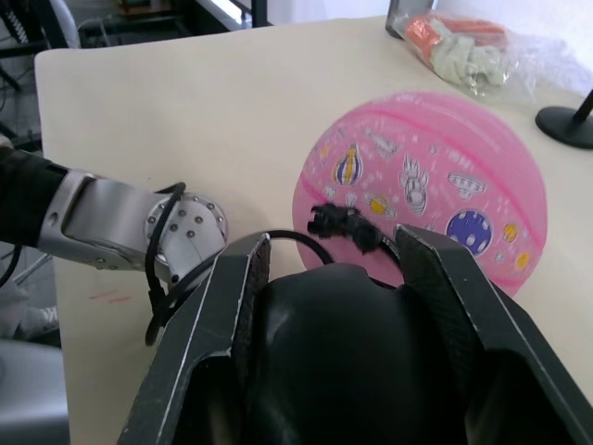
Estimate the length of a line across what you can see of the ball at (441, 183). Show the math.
Physical size ≈ 15.0 cm
Endpoints: (315, 145), (546, 215)
Size in the image = √((546 − 315)² + (215 − 145)²) = 241 px
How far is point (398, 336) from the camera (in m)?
0.07
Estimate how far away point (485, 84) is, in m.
0.57
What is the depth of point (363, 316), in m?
0.07
